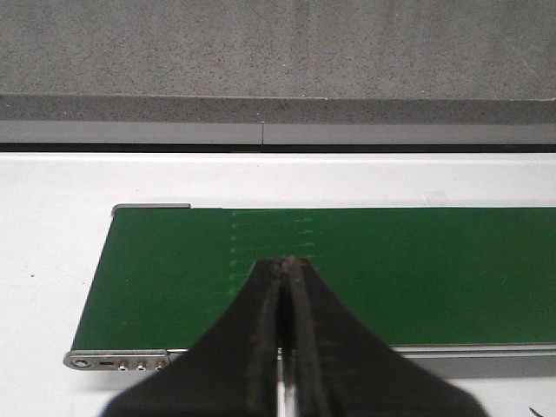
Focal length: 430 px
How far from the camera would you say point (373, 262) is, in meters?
0.404
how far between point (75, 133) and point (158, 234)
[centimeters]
25.5
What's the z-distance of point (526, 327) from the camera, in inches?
14.3
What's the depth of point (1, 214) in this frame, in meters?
0.514
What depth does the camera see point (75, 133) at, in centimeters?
58.0
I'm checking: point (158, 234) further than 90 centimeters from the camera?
Nope.
